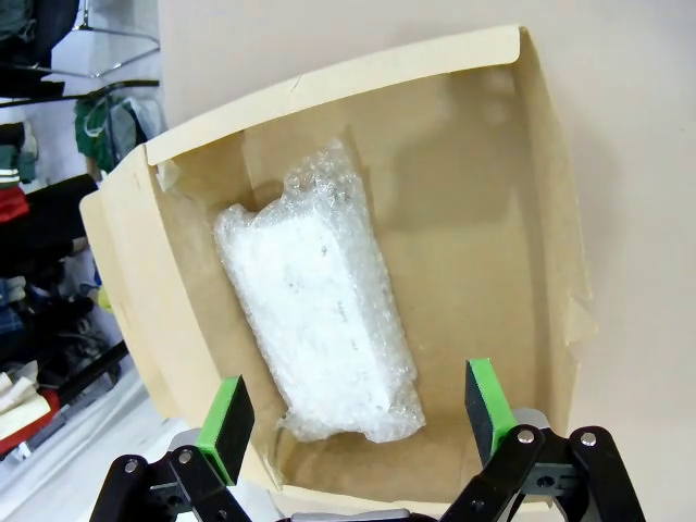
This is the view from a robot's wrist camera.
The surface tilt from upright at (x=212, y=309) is 11°.
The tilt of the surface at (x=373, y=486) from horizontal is 85°.
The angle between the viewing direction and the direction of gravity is 28°.
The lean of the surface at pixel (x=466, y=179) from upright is 88°.
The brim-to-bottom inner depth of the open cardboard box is 4 inches.
